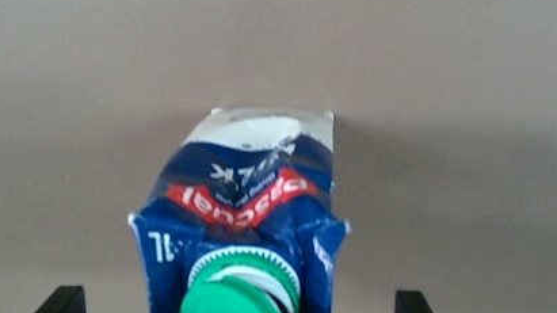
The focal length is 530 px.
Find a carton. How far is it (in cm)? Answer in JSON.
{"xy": [243, 218], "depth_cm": 16.1}
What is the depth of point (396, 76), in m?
0.31
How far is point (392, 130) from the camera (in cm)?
32.0
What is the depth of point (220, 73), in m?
0.32
